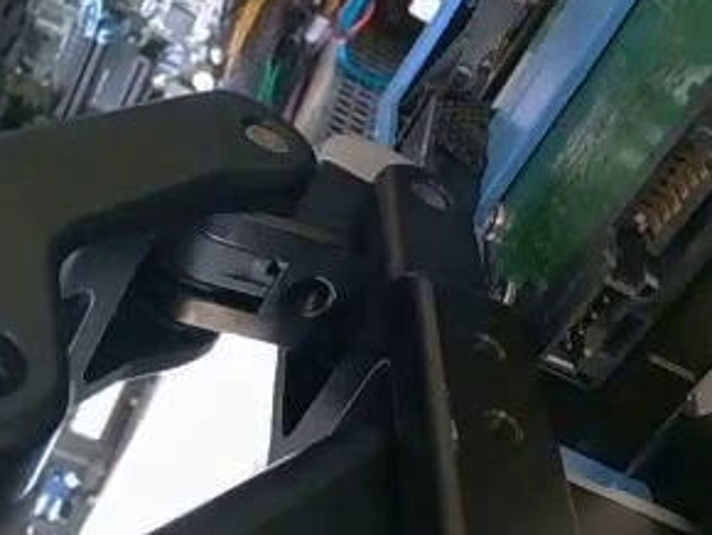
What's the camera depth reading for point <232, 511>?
Roughly 7 cm.
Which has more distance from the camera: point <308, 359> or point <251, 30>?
Point <251, 30>, by depth.
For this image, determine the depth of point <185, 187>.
10 cm, roughly.
